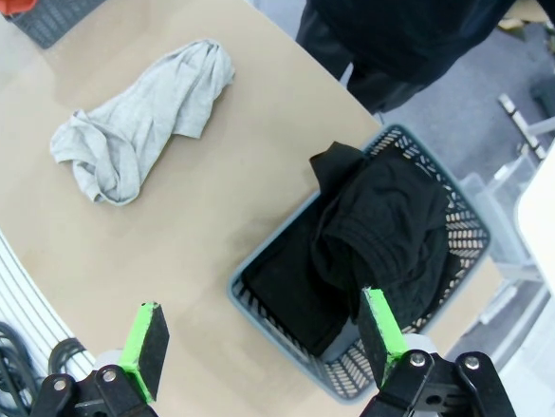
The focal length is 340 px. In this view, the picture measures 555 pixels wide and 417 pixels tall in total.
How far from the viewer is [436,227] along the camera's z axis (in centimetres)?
39.3

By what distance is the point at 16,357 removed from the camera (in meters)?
0.544

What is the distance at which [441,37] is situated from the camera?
1.518 feet

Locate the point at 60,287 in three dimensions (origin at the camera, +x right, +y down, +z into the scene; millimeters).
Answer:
(-350, 125, 470)

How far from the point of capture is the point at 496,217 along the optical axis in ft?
4.407

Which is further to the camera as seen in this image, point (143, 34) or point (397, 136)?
point (143, 34)

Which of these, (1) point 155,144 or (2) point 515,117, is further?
(2) point 515,117

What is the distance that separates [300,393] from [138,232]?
1.154ft

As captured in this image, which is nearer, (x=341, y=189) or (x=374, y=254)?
(x=374, y=254)

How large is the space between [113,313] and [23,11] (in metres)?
0.512

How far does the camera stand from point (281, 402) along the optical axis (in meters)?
0.483

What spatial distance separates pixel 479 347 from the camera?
1430mm

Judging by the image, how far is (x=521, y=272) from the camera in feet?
2.648

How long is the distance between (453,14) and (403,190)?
0.291 meters

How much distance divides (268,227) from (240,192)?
2.63 inches

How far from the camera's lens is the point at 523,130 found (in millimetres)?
1550

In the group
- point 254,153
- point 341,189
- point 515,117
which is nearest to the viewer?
point 341,189

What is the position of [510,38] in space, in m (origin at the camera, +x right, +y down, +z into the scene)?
(1.478, -1.090, 1.645)

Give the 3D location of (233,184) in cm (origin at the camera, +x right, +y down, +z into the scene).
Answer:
(-6.5, -3.5, 51.0)

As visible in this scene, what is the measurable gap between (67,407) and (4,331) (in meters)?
0.765

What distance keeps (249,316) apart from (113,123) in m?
0.349

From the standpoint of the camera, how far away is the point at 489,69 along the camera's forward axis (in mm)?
1596

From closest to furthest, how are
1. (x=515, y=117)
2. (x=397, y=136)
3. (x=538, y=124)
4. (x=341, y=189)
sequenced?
(x=341, y=189) → (x=397, y=136) → (x=538, y=124) → (x=515, y=117)
